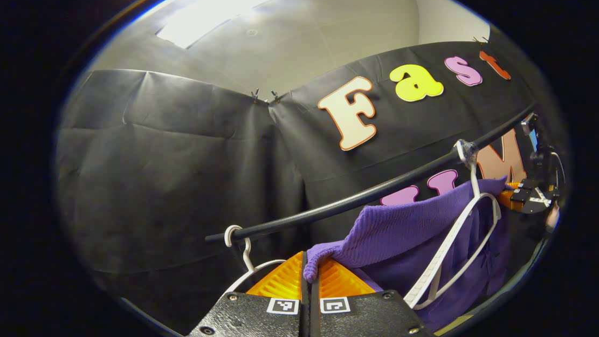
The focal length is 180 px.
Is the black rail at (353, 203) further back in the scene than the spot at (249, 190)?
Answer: no
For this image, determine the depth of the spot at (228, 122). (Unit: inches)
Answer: 21.8
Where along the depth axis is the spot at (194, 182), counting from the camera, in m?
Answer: 0.357
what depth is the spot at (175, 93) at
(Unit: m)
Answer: 0.401
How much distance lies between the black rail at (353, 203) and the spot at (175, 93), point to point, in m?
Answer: 0.611
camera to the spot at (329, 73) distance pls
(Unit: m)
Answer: 0.727
